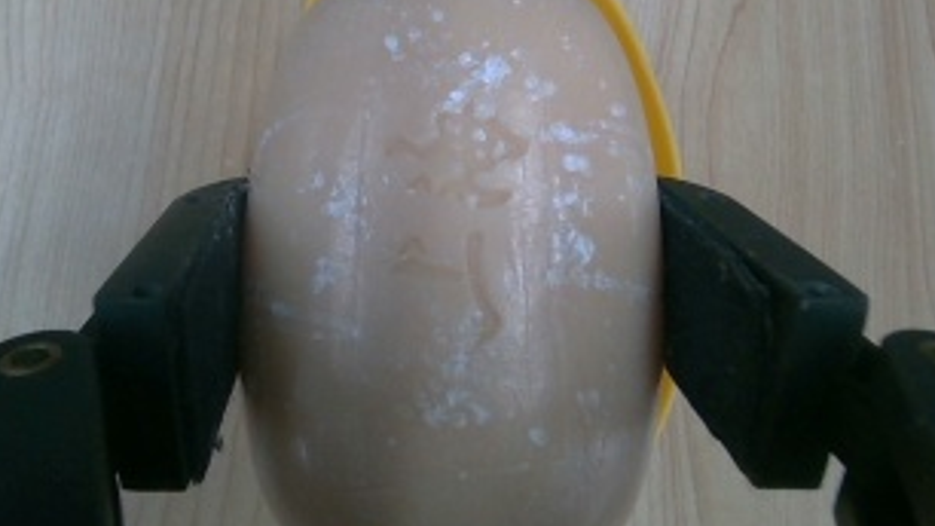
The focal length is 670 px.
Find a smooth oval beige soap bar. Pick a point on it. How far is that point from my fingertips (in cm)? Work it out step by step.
Where the fingertips would meet: pixel (445, 231), depth ≈ 11.2 cm
Smooth oval beige soap bar: pixel (450, 325), depth ≈ 6.8 cm
Ahead = object depth − fingertip depth = 6.8 − 11.2 = -4.4 cm
Right of the fingertips ≈ -0.3 cm
Down from the fingertips ≈ 0.7 cm
Distance = √(ahead² + right² + down²) = √((-4.4)² + (-0.3)² + 0.7²) = 4.5 cm
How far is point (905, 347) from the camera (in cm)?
6.3
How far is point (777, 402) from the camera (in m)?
0.066
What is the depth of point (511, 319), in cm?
6.9
